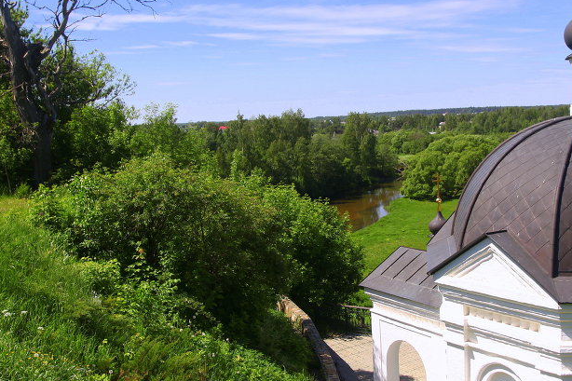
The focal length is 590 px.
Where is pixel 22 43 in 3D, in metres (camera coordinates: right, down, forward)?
(-7.10, -4.02, 17.21)

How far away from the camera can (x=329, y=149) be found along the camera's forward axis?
7035 centimetres

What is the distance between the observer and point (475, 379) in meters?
8.91

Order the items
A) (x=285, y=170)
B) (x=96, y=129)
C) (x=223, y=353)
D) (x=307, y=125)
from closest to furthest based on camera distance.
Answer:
(x=223, y=353) < (x=96, y=129) < (x=285, y=170) < (x=307, y=125)

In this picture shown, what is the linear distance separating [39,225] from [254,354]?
4.88 meters

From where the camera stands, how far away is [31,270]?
9.63m

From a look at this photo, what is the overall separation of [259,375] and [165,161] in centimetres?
593

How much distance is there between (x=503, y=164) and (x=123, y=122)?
55.8 feet

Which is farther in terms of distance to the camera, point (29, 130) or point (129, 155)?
point (129, 155)

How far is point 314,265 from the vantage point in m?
23.7

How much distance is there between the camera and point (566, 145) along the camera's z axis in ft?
28.5

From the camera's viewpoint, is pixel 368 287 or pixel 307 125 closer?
pixel 368 287

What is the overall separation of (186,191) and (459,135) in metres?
67.7

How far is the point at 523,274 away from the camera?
7.77 metres

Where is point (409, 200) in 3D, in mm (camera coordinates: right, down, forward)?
(14480, 1218, 67159)

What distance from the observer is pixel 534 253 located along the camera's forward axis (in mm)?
7965

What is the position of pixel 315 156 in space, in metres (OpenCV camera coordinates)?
(3.47, -3.75, 66.30)

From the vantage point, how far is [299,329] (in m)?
16.5

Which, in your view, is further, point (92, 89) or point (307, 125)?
point (307, 125)

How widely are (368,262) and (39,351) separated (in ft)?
99.5

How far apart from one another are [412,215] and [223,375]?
48441mm

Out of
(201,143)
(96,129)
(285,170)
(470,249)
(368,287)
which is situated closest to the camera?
(470,249)

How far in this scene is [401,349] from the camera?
1717 centimetres
